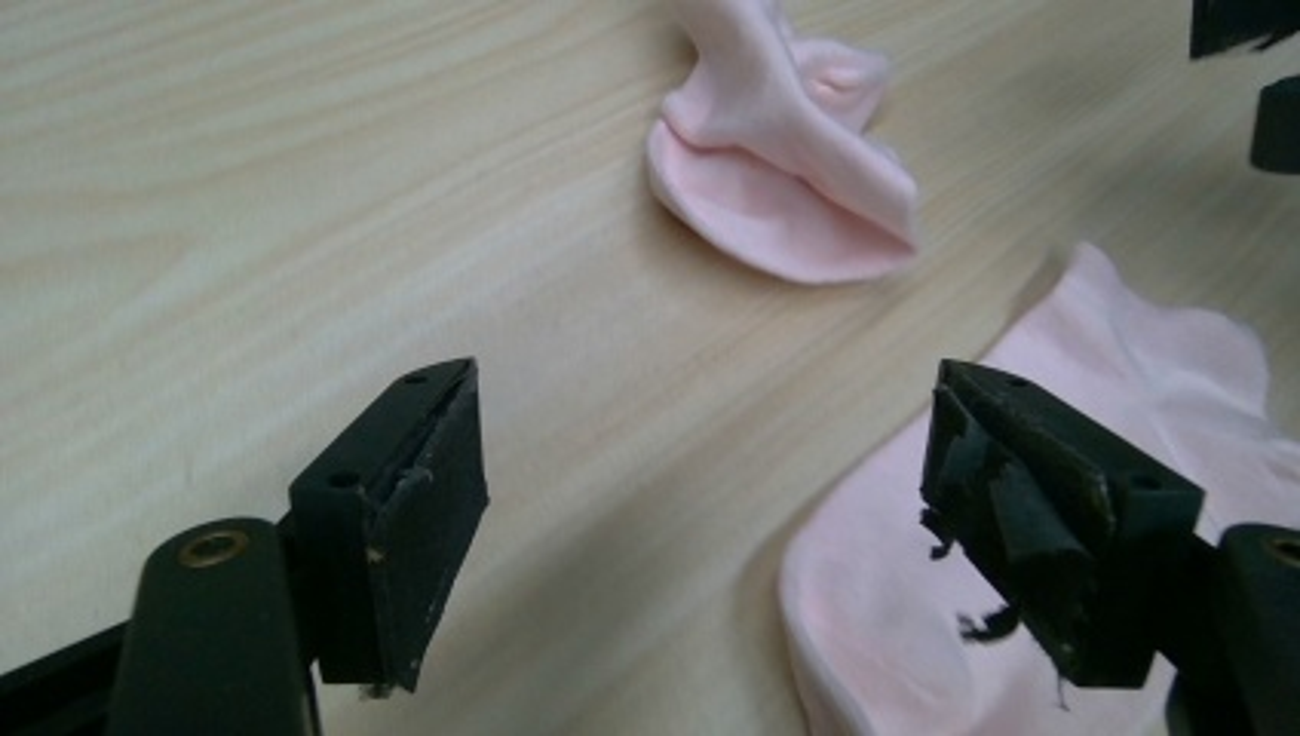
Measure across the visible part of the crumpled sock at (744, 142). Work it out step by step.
Physical size ≈ 5.9 cm
Edge pixels: (648, 142), (872, 142)
Apparent size = 872 - 648 = 224 px
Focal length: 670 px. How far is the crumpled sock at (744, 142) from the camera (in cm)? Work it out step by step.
Depth = focal length × physical size / apparent size = 670 × 5.9 / 224 = 17.6 cm
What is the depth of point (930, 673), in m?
0.146
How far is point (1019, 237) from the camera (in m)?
0.206
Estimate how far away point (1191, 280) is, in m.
0.216
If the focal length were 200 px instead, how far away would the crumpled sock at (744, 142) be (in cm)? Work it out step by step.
Depth = focal length × physical size / apparent size = 200 × 5.9 / 224 = 5.3 cm
